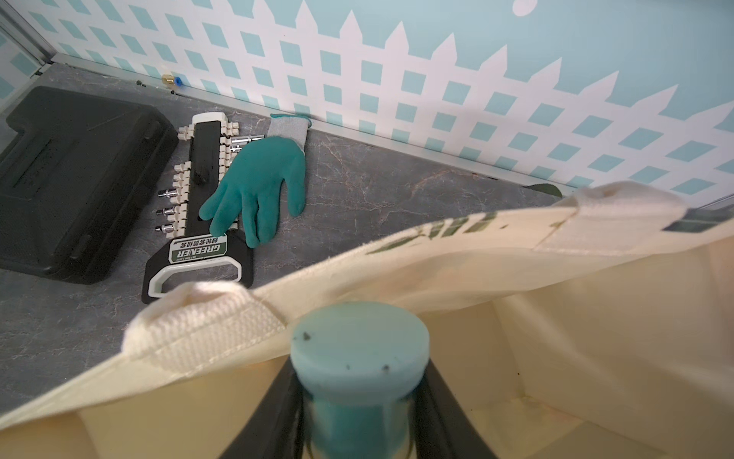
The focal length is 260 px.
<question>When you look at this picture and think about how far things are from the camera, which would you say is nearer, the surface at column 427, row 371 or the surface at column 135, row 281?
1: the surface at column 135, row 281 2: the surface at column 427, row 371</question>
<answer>2: the surface at column 427, row 371</answer>
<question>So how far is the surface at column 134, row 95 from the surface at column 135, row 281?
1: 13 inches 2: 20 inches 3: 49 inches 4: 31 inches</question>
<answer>1: 13 inches</answer>
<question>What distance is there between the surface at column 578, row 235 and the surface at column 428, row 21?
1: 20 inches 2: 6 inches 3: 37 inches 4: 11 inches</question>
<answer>4: 11 inches</answer>
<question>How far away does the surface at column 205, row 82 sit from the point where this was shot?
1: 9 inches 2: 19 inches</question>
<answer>2: 19 inches</answer>
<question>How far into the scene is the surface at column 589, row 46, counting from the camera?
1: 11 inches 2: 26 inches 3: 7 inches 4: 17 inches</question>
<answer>1: 11 inches</answer>
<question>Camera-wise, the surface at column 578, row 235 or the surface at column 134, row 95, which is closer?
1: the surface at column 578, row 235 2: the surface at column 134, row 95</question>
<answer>1: the surface at column 578, row 235</answer>
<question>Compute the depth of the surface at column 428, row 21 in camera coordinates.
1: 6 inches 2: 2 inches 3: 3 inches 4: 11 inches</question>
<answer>4: 11 inches</answer>
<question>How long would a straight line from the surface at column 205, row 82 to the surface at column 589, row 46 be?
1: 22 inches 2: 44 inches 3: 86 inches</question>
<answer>1: 22 inches</answer>
